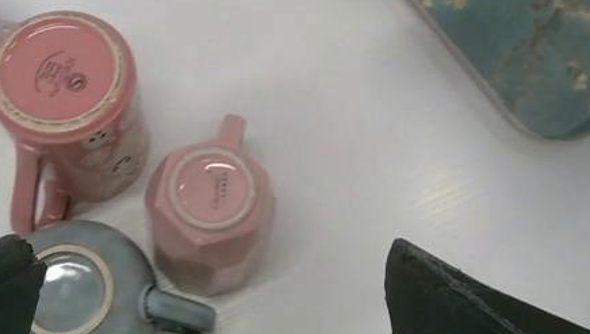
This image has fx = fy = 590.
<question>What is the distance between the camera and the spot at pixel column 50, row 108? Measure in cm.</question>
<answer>31.2 cm</answer>
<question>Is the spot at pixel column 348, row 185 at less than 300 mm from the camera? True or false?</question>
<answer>false</answer>
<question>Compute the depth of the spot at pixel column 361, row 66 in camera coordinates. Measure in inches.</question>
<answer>19.2 in</answer>
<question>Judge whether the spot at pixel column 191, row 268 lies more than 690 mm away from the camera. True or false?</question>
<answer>false</answer>
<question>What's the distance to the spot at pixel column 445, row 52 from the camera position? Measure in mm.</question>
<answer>505 mm</answer>
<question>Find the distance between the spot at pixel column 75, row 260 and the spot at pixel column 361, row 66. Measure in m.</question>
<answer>0.281 m</answer>
